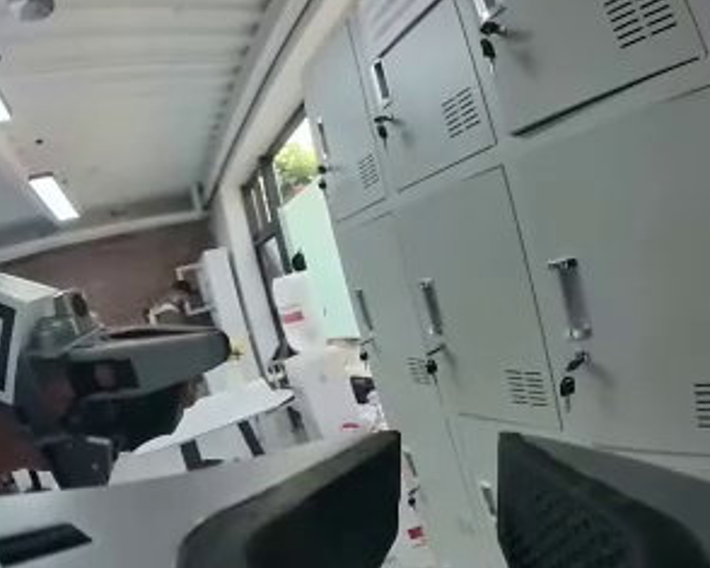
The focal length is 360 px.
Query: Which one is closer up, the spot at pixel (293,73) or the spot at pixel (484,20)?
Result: The spot at pixel (484,20)
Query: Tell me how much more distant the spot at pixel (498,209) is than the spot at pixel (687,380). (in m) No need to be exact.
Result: Roughly 0.2 m
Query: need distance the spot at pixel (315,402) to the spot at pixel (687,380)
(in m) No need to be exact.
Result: Roughly 2.1 m
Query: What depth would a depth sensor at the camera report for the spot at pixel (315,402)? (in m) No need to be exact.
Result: Roughly 2.2 m
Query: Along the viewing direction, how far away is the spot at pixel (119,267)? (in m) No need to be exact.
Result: Roughly 4.6 m
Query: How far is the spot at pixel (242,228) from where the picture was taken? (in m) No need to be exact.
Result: Roughly 4.4 m
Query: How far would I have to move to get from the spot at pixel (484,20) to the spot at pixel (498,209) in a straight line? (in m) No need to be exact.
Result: Roughly 0.3 m
